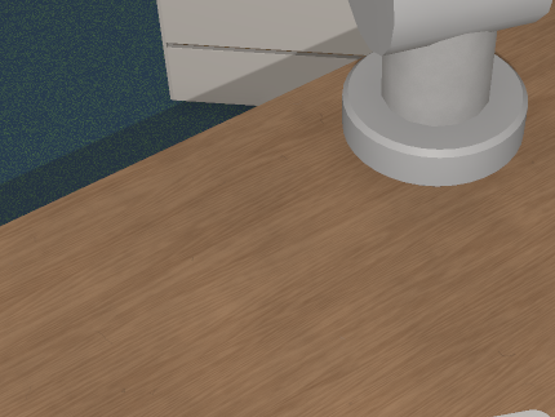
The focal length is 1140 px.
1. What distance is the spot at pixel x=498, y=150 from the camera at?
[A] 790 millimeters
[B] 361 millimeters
A
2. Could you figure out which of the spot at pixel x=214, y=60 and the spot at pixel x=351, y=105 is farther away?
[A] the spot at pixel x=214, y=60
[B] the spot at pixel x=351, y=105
A
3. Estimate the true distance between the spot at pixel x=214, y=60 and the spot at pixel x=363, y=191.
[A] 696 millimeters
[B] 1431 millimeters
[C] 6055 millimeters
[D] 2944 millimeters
B
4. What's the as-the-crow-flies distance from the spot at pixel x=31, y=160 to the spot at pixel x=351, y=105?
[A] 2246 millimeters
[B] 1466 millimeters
B
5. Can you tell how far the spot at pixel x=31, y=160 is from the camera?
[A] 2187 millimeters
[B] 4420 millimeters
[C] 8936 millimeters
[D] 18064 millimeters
A
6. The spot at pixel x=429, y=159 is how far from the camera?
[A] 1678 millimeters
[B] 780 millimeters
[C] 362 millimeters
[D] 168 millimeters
B
